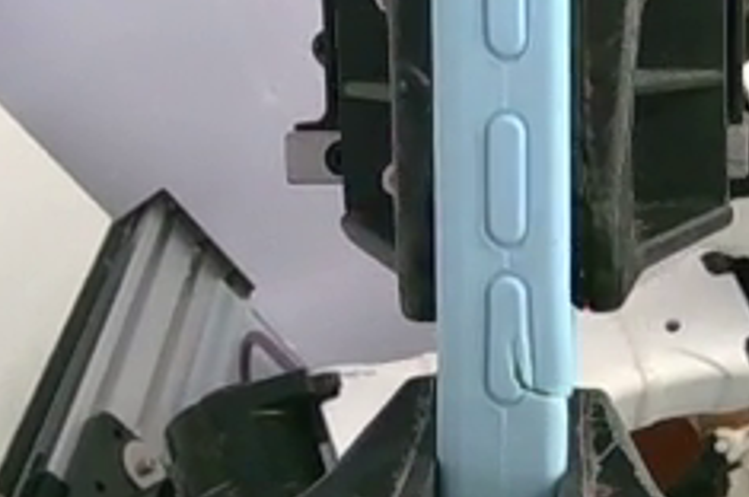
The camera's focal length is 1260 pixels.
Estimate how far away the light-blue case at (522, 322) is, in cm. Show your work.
True size ≈ 1.2 cm
Endpoints: (438, 323), (572, 322)
Size in the image = √((572 − 438)² + (323 − 322)²) = 134 px
Depth = focal length × true size / size in the image = 1260 × 1.2 / 134 = 11.3 cm
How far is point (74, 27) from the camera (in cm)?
74.8
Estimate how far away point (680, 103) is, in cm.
20.0
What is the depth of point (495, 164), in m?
0.110
